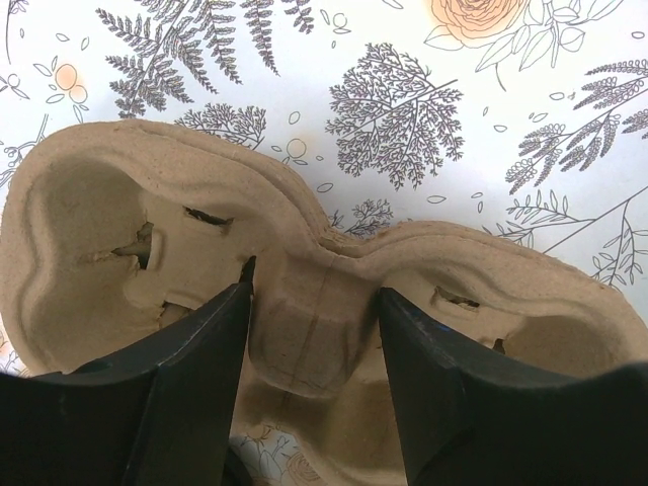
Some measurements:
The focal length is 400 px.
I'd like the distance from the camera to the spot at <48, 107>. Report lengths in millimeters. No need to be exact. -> The spot at <48, 107> sits about 201 millimetres away.
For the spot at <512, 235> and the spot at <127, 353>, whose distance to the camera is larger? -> The spot at <512, 235>, I'd say.
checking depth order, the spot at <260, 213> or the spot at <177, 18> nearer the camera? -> Going with the spot at <260, 213>.
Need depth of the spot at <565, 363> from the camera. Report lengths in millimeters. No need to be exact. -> About 138 millimetres from the camera.
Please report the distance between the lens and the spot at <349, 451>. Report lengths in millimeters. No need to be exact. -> The spot at <349, 451> sits about 140 millimetres away.
